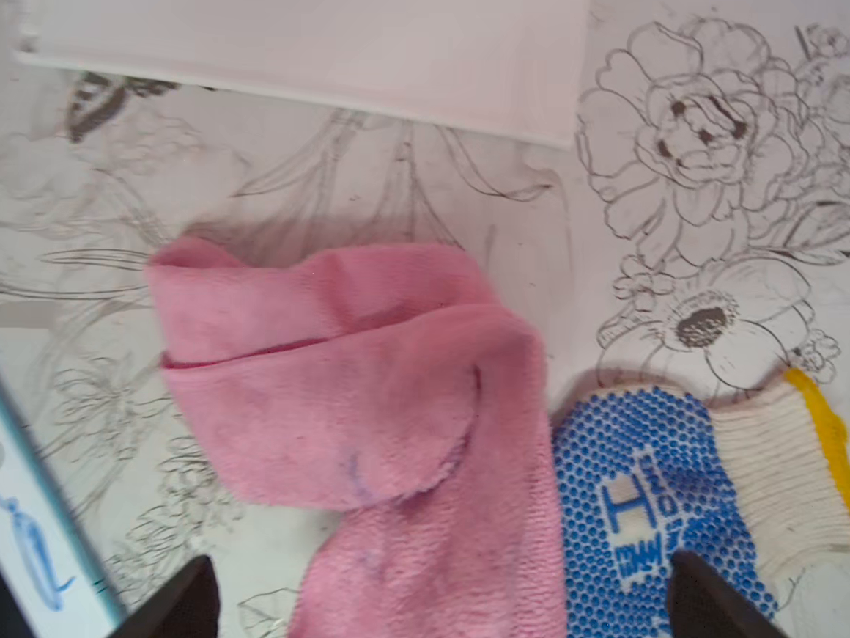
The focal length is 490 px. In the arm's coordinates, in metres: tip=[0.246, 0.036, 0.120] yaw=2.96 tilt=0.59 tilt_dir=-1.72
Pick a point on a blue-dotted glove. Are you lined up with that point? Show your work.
Blue-dotted glove: pixel (647, 505)
Spot straight below the gripper: (447, 495)
Offset right in the picture ≈ 0.078 m
Offset up in the picture ≈ -0.009 m
Picture right, in the arm's axes = (cos(yaw), sin(yaw)) = (cos(2.96), sin(2.96)) = (-0.984, 0.181)
Picture up, in the arm's axes = (-sin(yaw), cos(yaw)) = (-0.181, -0.984)
Move = offset right * picture right + offset up * picture up = 0.078 * (-0.984, 0.181) + (-0.009) * (-0.181, -0.984) = (-0.075, 0.023) m
New position = tip + move = (0.246, 0.036) + (-0.075, 0.023) = (0.171, 0.059) m
Distance to move = sqrt((-0.075)^2 + 0.023^2) = 0.078 m
Lined up (within 0.02 m)? 0.078 >= 0.02, so no
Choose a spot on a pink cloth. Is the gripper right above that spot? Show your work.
Pink cloth: pixel (374, 422)
Spot straight below the gripper: (447, 495)
Offset right in the picture ≈ -0.025 m
Offset up in the picture ≈ 0.022 m
Picture right, in the arm's axes = (cos(yaw), sin(yaw)) = (cos(2.96), sin(2.96)) = (-0.984, 0.181)
Picture up, in the arm's axes = (-sin(yaw), cos(yaw)) = (-0.181, -0.984)
Move = offset right * picture right + offset up * picture up = -0.025 * (-0.984, 0.181) + 0.022 * (-0.181, -0.984) = (0.021, -0.026) m
New position = tip + move = (0.246, 0.036) + (0.021, -0.026) = (0.267, 0.010) m
Distance to move = sqrt(0.021^2 + (-0.026)^2) = 0.033 m
Lined up (within 0.02 m)? 0.033 >= 0.02, so no
